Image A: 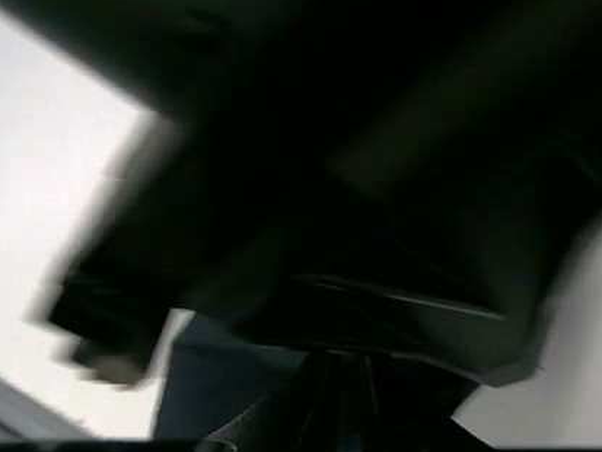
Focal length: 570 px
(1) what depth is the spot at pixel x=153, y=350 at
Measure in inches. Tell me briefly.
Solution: Looks like 3.0 inches.
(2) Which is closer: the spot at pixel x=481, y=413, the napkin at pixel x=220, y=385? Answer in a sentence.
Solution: That would be the spot at pixel x=481, y=413.
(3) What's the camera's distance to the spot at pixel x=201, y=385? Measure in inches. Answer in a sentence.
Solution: The depth is 7.4 inches.
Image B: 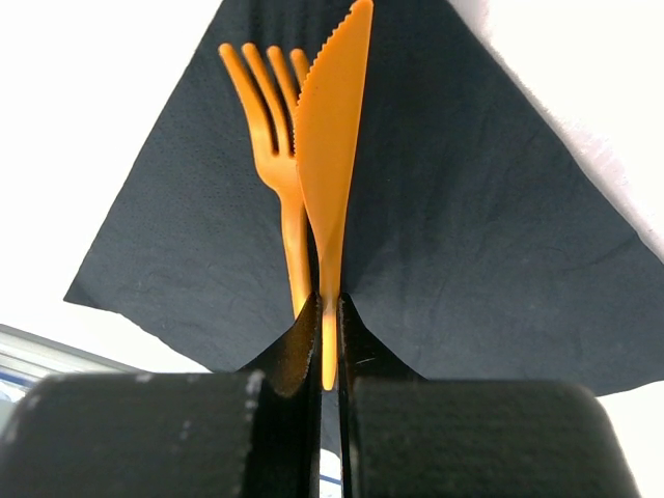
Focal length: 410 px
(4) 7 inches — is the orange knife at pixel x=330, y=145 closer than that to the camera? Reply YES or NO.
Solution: YES
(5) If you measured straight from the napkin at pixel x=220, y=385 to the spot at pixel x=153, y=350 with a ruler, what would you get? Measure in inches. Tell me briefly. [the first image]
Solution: Close to 4.5 inches.
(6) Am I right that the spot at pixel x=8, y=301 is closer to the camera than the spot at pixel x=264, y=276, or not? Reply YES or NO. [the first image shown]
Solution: NO
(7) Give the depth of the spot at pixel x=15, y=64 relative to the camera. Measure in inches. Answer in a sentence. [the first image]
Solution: Its depth is about 8.9 inches.
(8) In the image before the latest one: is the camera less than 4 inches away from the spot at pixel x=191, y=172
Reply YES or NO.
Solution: YES
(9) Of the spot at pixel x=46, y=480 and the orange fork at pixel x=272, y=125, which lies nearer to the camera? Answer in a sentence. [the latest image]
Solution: The spot at pixel x=46, y=480 is closest.
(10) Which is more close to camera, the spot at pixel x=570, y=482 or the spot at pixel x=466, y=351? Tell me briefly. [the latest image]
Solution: Should be the spot at pixel x=570, y=482.
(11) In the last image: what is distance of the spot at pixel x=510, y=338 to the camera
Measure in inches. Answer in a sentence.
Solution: I'd estimate 6.0 inches.
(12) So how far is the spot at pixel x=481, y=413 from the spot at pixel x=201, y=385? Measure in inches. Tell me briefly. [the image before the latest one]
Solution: roughly 3.6 inches
